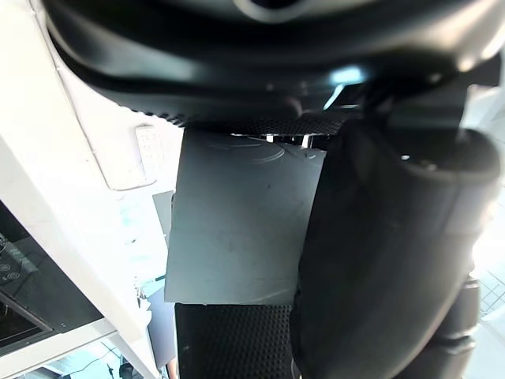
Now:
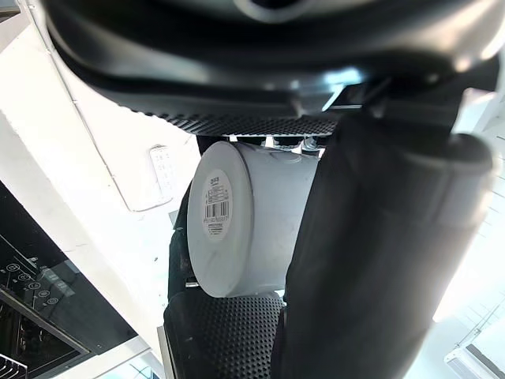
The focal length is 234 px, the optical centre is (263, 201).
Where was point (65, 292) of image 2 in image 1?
[27, 268]
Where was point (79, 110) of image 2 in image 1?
[61, 77]
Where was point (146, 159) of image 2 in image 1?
[130, 137]
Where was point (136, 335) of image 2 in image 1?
[103, 317]
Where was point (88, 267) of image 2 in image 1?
[51, 245]
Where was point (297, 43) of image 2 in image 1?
on the gripper
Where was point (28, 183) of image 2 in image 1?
out of view
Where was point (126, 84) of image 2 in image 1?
on the gripper
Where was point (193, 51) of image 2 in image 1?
on the gripper
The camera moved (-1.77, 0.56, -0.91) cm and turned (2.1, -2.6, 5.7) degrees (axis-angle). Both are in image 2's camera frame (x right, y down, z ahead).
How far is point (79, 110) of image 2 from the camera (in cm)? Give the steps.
Same point in image 1: (61, 77)
Lens distortion: small
Without the rotation = (61, 77) rotated by (-2.1, 2.6, -5.7) degrees = (72, 111)
Shift in x = 72 - 79 = -7 px, too small to triangulate
Depth by eye ≈ 68.7 cm
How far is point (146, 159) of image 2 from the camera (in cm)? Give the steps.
Same point in image 1: (130, 137)
Lens distortion: small
Without the rotation = (130, 137) rotated by (-2.1, 2.6, -5.7) degrees = (140, 160)
Shift in x = 140 - 146 = -6 px, too small to triangulate
Depth by eye ≈ 89.4 cm
